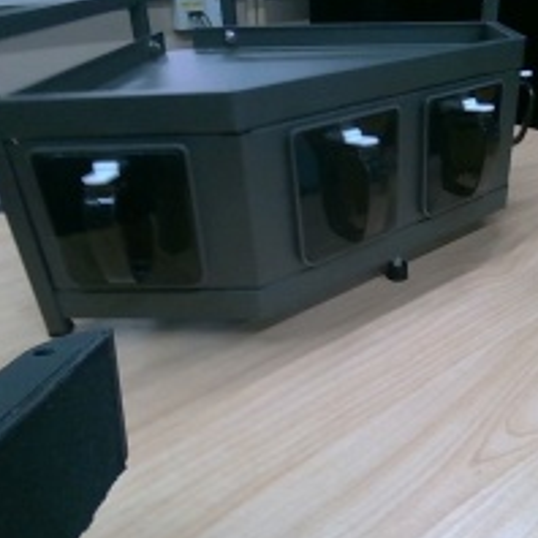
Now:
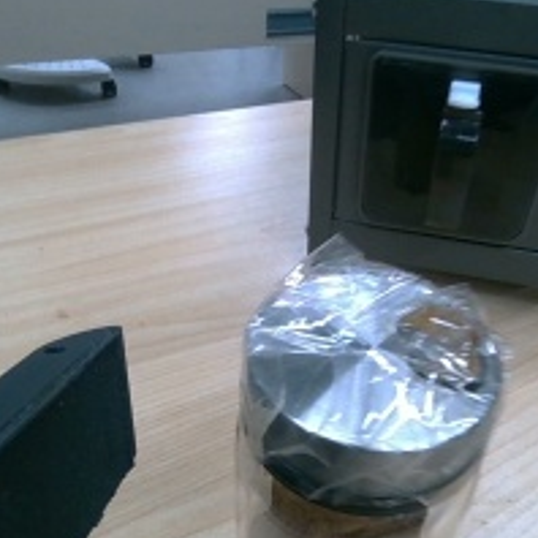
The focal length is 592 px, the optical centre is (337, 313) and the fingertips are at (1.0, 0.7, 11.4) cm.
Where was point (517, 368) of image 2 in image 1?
[212, 391]
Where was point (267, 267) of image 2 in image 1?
[20, 340]
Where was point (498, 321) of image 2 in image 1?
[210, 355]
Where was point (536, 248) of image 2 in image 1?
[221, 287]
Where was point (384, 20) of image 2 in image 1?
[29, 124]
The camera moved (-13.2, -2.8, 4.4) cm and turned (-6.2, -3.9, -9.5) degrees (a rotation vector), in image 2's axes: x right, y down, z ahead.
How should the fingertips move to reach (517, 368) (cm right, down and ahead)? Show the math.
Match in image 1: (212, 391)
Lens distortion: small
Without the rotation = (212, 391) rotated by (6.2, 3.9, 9.5) degrees = (248, 308)
Parallax in x = 248 − 517 = -269 px
Pixels from centre = 248 − 337 = -89 px
Depth = (focal length × move right − pixels from centre × move ahead) ÷ parallax = (592 × (-13.2) − (-89) × 4.4) ÷ (-269) = (-7814.4 − (-391.6)) ÷ (-269) = -7422.8 ÷ (-269) = 27.6 cm
Right of the camera = (x − centre x) × depth ÷ focal length = (517 − 337) × 27.6 ÷ 592 = 8.4 cm
Down from the camera = (y − centre y) × depth ÷ focal length = (368 − 313) × 27.6 ÷ 592 = 2.6 cm
Offset = (right, down, depth) − fingertips = (8.4, 2.6, 27.6) − (1.0, 0.7, 11.4) = (7.4, 1.9, 16.2) cm
Between the fingers? no
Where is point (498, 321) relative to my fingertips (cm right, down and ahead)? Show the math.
Match in image 1: (210, 355)
Lens distortion: small
Without the rotation = (210, 355) rotated by (6.2, 3.9, 9.5) degrees = (252, 273)
Parallax in x = 252 − 498 = -246 px
Pixels from centre = 252 − 337 = -85 px
Depth = (focal length × move right − pixels from centre × move ahead) ÷ parallax = (592 × (-13.2) − (-85) × 4.4) ÷ (-246) = (-7814.4 − (-374)) ÷ (-246) = -7440.4 ÷ (-246) = 30.2 cm
Right of the camera = (x − centre x) × depth ÷ focal length = (498 − 337) × 30.2 ÷ 592 = 8.2 cm
Down from the camera = (y − centre y) × depth ÷ focal length = (321 − 313) × 30.2 ÷ 592 = 0.4 cm
Offset = (right, down, depth) − fingertips = (8.2, 0.4, 30.2) − (1.0, 0.7, 11.4) = (7.2, -0.3, 18.8) cm
Between the fingers? no
